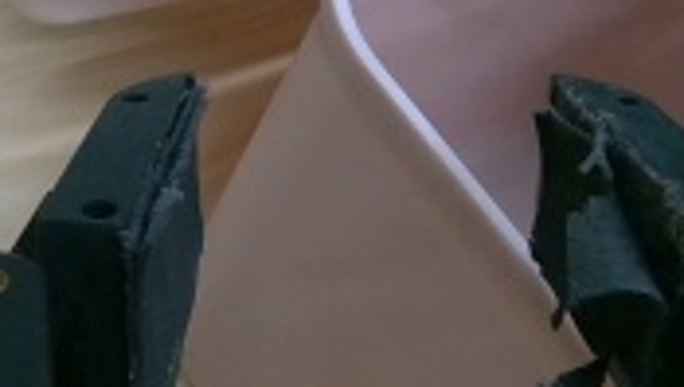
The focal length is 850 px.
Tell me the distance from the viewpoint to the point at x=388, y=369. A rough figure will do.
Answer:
around 15 cm
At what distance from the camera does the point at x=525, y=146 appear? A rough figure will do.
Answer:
around 32 cm
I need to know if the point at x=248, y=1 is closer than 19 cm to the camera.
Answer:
no
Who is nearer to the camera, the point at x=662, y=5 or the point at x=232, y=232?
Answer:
the point at x=232, y=232
